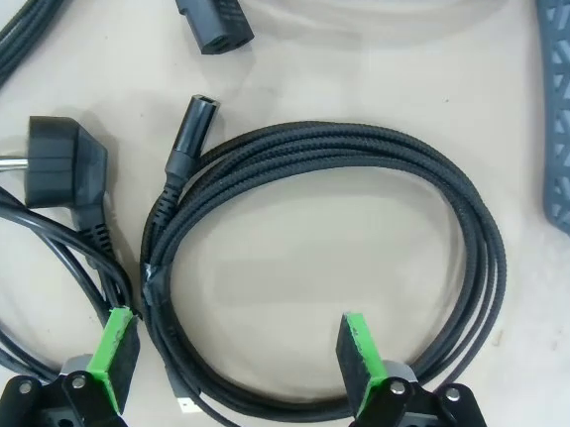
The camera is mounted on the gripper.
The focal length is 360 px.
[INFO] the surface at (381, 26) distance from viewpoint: 13.0 cm
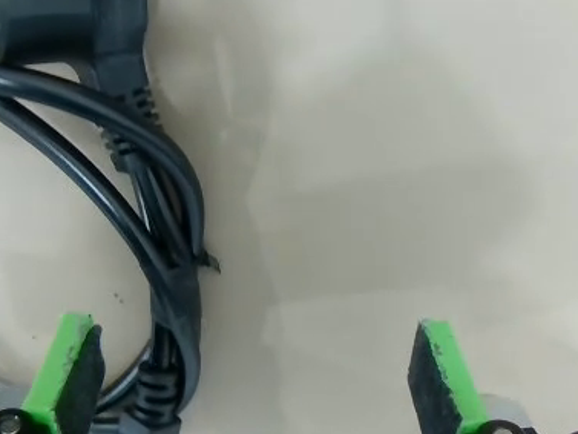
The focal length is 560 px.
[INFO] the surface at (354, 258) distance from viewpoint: 15.6 cm
